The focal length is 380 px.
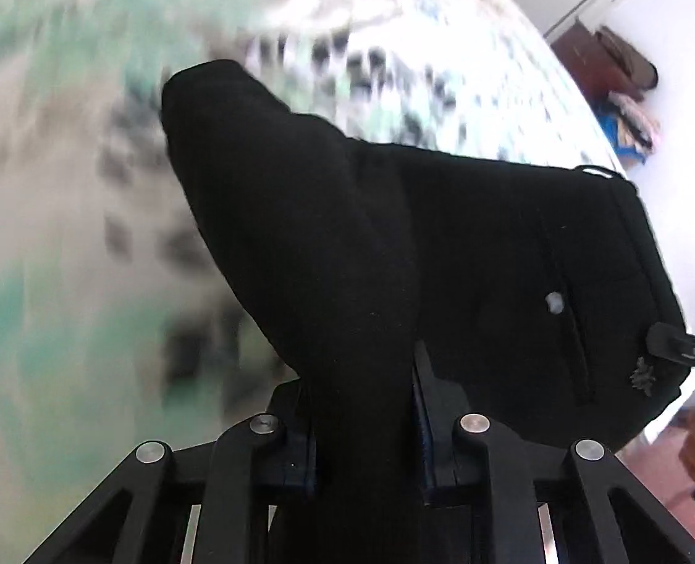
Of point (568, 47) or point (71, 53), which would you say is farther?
point (568, 47)

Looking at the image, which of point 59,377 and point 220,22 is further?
point 220,22

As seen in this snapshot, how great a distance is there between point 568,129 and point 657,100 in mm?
1758

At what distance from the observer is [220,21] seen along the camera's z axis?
1.079ft

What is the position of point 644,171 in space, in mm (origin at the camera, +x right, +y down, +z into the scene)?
(1719, -610, 1650)

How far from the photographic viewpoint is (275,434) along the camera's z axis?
0.08m

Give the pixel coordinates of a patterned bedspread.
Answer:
(31, 213)

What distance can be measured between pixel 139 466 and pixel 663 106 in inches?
101.54

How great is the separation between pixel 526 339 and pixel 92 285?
259mm

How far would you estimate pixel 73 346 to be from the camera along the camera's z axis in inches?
6.80

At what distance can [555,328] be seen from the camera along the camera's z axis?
20.7cm

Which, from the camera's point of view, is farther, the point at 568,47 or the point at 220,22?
the point at 568,47

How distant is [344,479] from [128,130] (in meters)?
0.28

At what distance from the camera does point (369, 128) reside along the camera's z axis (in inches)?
14.47

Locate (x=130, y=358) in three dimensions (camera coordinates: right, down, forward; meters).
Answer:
(-0.122, 0.045, 0.187)

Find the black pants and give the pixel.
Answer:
(433, 245)

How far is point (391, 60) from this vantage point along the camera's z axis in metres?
0.44

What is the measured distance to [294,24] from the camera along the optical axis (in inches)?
14.86

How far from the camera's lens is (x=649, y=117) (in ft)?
4.71
